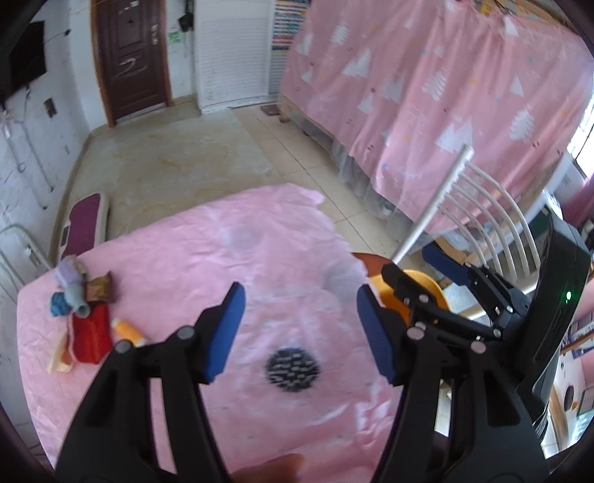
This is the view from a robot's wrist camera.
Q: I'd like the distance from the camera to the tablecloth at pixel x=208, y=260.
A: approximately 257 mm
Q: From the camera's point of view, which is nearer: the surface at x=239, y=345 or the pink-covered worktop at pixel x=230, y=260?
A: the surface at x=239, y=345
Q: Out of the surface at x=283, y=129 and the surface at x=427, y=344, which one is the farther away?
A: the surface at x=283, y=129
Q: Quick check: how far is the pink-covered worktop at pixel x=230, y=260 from the tablecloth at pixel x=208, y=260?
A: approximately 27 mm
Q: Tell me the distance from the viewpoint to the surface at x=421, y=144.
A: approximately 1002 mm
Q: Which object has the greater depth, the surface at x=182, y=107 or the surface at x=273, y=182?
A: the surface at x=182, y=107
Q: So how far away from us is the surface at x=139, y=212 in this picture?
A: approximately 1214 mm
